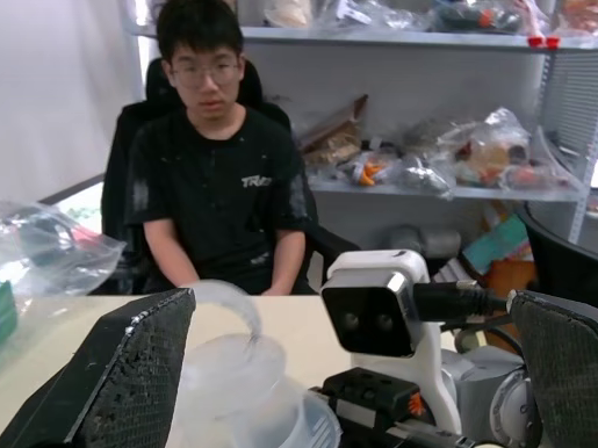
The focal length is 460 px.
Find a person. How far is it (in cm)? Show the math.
Location: (215, 189)
Edges: (133, 141), (296, 146)
Apparent size = √((296 − 133)² + (146 − 141)²) = 163 px
Real size ≈ 38.4 cm
Depth = focal length × real size ÷ apparent size = 460 × 38.4 ÷ 163 = 108.4 cm
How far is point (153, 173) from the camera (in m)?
1.060
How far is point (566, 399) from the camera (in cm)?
8.1
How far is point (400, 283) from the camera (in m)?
0.199
